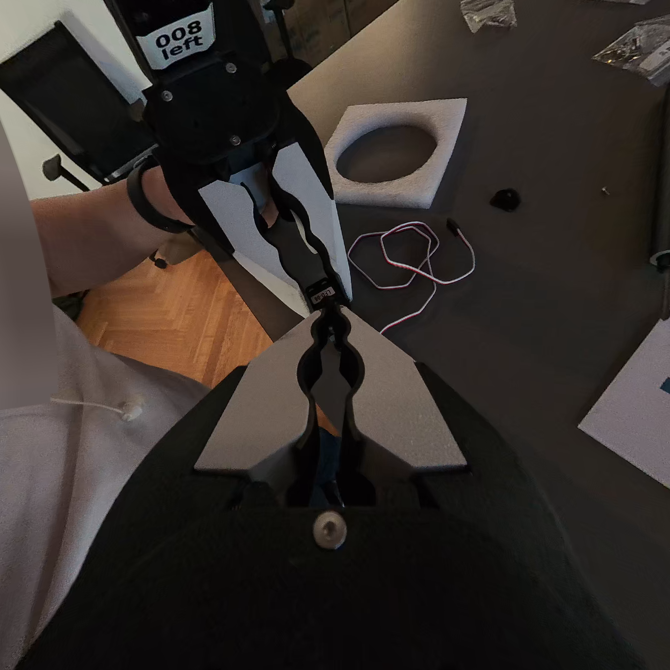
(1) I want to know how far pixel (650,111) is from the camera.
A. 20.6 cm
B. 35.3 cm
Solution: A.
(2) Hey, which is nearer the camera, pixel (89,284) or pixel (180,437)?
A. pixel (180,437)
B. pixel (89,284)
Solution: A.
(3) Pixel (408,276) nearer to the lens than pixel (436,138)?
A. No
B. Yes
Solution: B.
(4) Now find how far pixel (436,138) is from pixel (180,437).
A. 124.6 cm
B. 255.3 cm
C. 60.8 cm
D. 29.7 cm
Solution: D.
(5) Estimate, in the real 3D scene, the distance from pixel (661,156) to pixel (89,284).
A. 89.2 cm
B. 48.0 cm
Solution: B.
(6) How far away from the viewer does pixel (661,156) sit?
A. 18.7 cm
B. 6.1 cm
C. 3.5 cm
D. 10.7 cm
Solution: A.
(7) Estimate the distance between the camera and pixel (471,208).
A. 21.8 cm
B. 11.9 cm
Solution: A.
